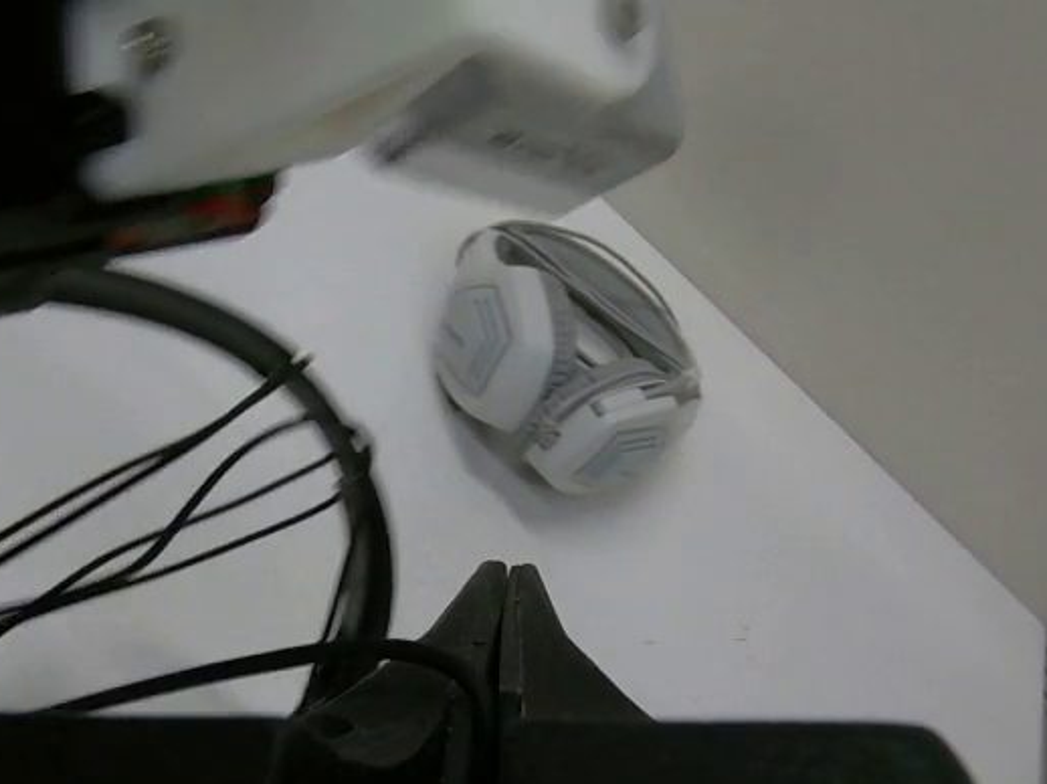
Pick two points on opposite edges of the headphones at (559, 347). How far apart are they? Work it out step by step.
True size ≈ 17.6 cm
Edges: (457, 260), (669, 441)
Apparent size = sqrt((669 - 457)^2 + (441 - 260)^2) = 279 px
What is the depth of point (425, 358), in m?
0.52
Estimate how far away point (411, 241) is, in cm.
56.6
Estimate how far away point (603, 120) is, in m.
0.09
